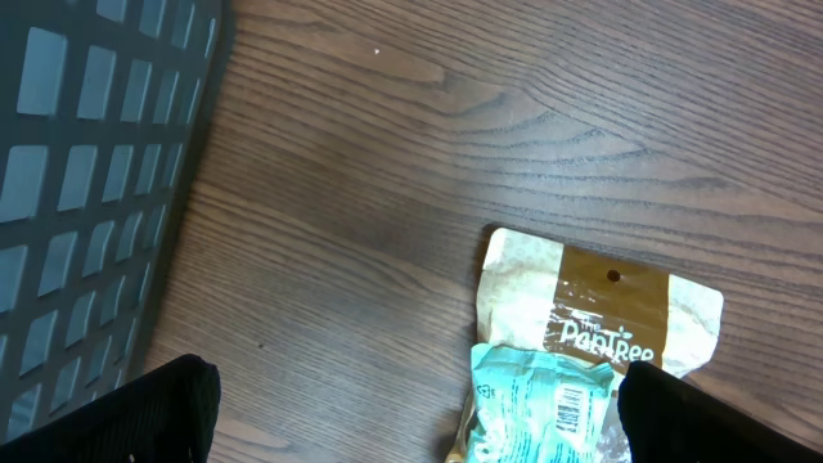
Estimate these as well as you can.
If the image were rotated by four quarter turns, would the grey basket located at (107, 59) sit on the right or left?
left
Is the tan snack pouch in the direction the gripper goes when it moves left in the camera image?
no
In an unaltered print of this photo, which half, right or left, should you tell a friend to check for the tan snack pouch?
right
